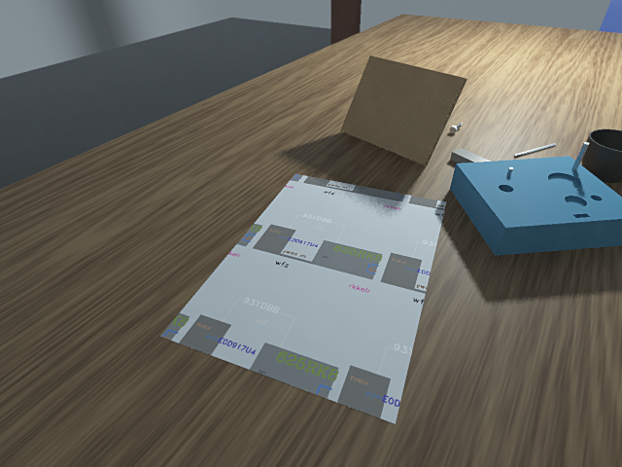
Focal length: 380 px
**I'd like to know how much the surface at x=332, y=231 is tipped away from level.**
0°

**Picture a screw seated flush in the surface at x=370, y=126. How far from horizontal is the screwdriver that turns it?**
31°

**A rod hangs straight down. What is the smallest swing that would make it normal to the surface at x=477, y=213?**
90°

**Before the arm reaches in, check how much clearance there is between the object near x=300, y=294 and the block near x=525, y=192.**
1.6 cm

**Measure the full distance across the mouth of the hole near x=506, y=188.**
1.6 cm

